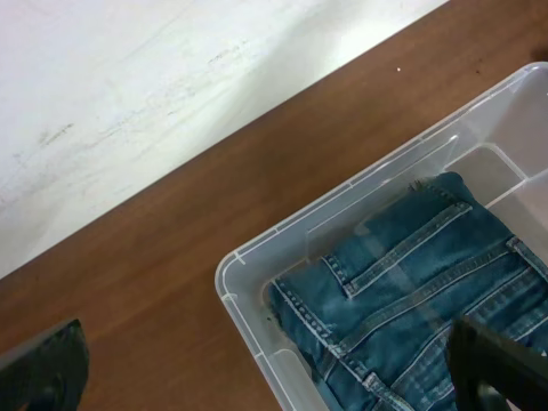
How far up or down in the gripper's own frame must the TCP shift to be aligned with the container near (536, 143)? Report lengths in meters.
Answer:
down 0.045 m
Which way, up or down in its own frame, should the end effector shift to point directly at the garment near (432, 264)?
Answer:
down
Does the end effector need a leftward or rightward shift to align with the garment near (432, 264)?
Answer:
right
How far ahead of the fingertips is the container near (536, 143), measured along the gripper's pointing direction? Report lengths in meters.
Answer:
roughly 0.329 m
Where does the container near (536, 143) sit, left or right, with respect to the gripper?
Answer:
right
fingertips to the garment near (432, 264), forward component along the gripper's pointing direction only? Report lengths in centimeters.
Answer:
roughly 21.4 cm
